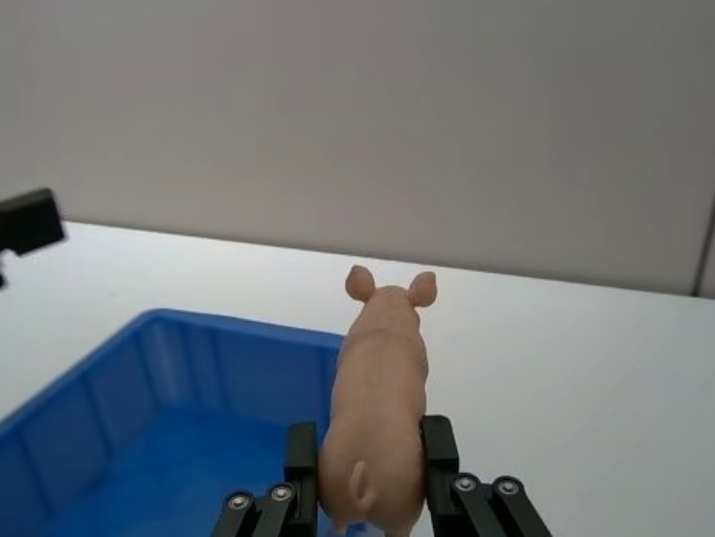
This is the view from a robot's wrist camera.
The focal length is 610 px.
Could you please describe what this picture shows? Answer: A black gripper is holding a pinkish toy pig beside a blue plastic bin on a white surface, with a plain pale wall behind.
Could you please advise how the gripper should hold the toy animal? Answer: Gently, by its sides
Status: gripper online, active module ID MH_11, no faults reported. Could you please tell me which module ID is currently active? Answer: The active module ID is MH_11.
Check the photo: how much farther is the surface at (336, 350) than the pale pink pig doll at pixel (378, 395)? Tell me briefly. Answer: It's 18.3 centimetres deeper.
